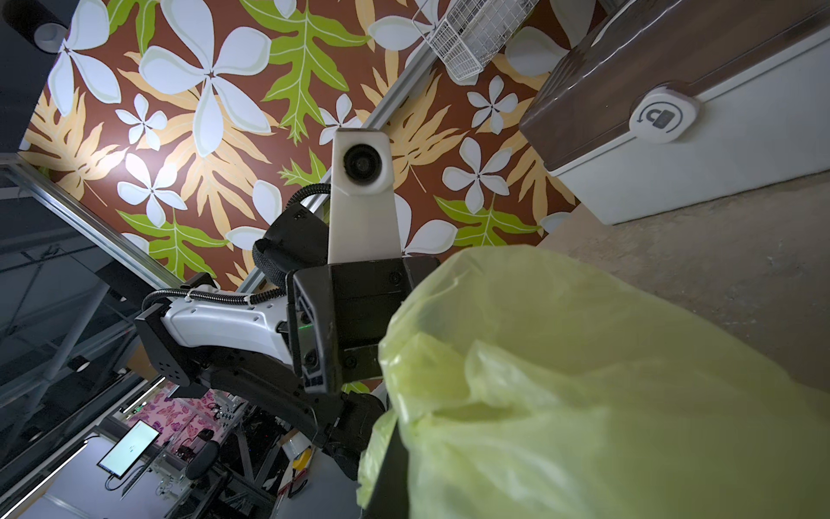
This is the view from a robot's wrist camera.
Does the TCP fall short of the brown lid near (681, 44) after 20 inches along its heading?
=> nope
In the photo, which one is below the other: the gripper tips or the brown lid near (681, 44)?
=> In the photo, the gripper tips are below the brown lid near (681, 44).
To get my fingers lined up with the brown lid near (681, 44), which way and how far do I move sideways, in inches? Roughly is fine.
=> About 9 inches to the right.
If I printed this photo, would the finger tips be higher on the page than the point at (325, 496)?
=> Yep.
